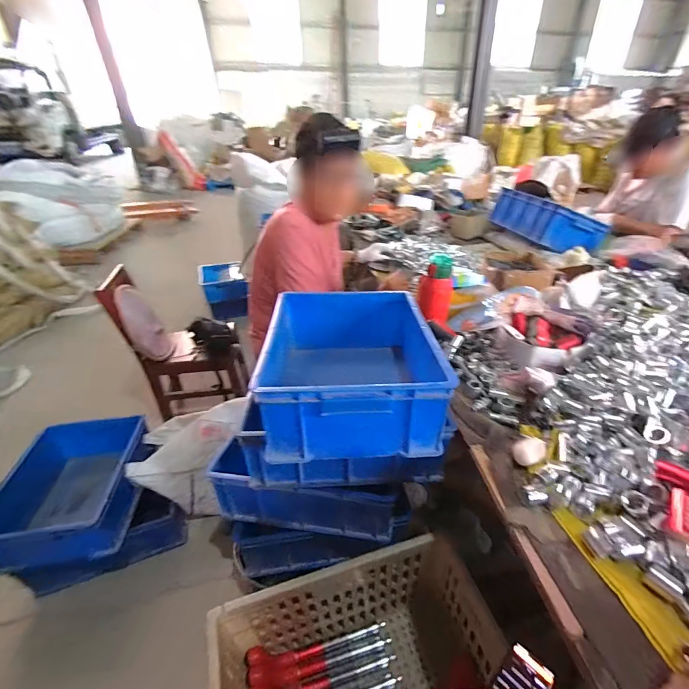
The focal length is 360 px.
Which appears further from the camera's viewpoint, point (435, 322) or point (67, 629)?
point (67, 629)

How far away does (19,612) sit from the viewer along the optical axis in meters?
1.121

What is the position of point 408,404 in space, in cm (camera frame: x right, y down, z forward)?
(9.7, 9.2, 52.8)

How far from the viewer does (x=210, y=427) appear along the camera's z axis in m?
1.084

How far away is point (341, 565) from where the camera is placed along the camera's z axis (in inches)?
29.27

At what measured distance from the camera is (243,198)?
8.486 ft

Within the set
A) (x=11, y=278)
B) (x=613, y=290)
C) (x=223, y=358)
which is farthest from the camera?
(x=11, y=278)

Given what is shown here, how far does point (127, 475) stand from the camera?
1.024 meters

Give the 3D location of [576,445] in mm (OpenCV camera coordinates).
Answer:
(397, 173, 575)

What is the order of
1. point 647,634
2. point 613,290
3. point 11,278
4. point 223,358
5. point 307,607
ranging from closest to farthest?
1. point 647,634
2. point 307,607
3. point 613,290
4. point 223,358
5. point 11,278

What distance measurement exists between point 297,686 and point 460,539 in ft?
1.815

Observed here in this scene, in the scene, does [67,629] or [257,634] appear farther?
[67,629]

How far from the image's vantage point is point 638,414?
1.931 feet

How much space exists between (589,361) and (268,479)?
0.710m

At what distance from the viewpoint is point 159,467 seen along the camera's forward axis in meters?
1.036

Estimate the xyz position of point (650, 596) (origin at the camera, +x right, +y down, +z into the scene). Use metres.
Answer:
(0.383, 0.315, 0.396)

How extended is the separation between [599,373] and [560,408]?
0.419ft

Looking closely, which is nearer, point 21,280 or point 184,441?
point 184,441

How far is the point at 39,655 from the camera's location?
1.018m

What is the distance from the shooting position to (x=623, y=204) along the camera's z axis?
1830 millimetres

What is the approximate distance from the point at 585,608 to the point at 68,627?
1.390m

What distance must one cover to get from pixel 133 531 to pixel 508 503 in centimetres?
103.7

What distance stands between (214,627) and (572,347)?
914 mm
